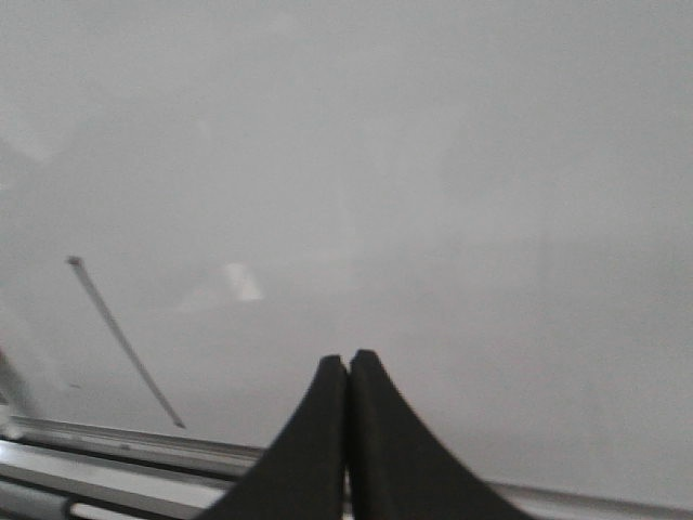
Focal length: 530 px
**How far away does the point at column 47, row 199 sit from the point where this was shot? A rough figure will do.**
Around 9 in.

**How far does the whiteboard @ column 433, row 163 lie from the point of view of this shot? A rough figure will do.**
Around 7 in.

**In this photo, does the point at column 126, row 269 lie less than 5 in from the point the shot was taken from?**
No.

**Depth to the point at column 107, row 362, please. A rough figure will do.**
Around 11 in.

**Need the farther of the point at column 532, row 36 and the point at column 74, row 433 from the camera.**
The point at column 74, row 433.

**What depth does the camera see the point at column 321, row 337 at? A rough figure will do.**
Around 9 in.

**How far back from the lens is the point at column 106, row 195? A rough figure will do.**
Around 9 in.

